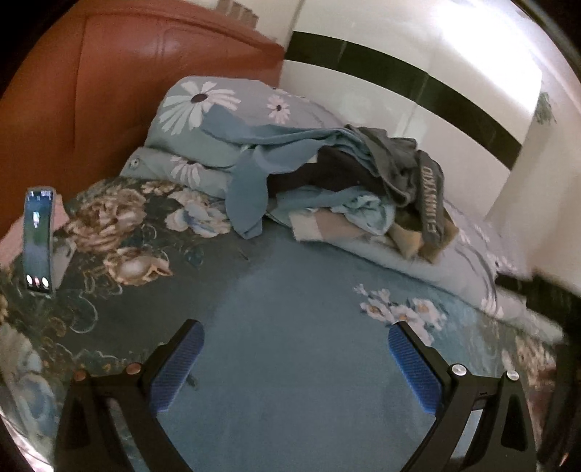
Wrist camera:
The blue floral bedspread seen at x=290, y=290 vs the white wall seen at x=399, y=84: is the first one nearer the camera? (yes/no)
Yes
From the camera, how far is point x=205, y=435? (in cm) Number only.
16.4
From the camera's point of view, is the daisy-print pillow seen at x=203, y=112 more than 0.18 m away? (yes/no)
Yes
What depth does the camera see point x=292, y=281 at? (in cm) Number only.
37.6
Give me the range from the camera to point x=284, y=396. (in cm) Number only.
22.7
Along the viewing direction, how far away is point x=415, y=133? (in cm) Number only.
129.9
